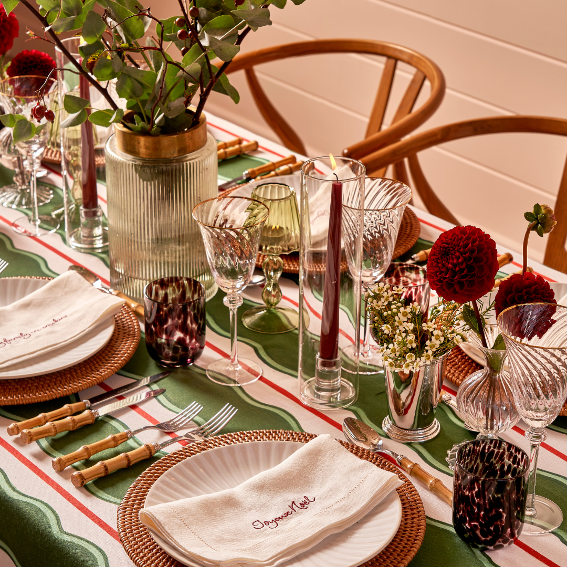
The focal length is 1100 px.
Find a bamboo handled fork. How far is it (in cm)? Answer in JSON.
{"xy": [153, 449], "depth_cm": 119.9}
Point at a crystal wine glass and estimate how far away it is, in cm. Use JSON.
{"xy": [378, 249], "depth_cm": 134.4}
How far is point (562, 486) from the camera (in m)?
1.182
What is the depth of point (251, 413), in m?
1.280
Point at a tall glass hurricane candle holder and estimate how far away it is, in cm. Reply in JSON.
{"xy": [331, 281], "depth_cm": 126.1}
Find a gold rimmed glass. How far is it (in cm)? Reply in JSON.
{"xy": [232, 270], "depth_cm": 128.7}
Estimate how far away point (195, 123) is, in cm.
141.3
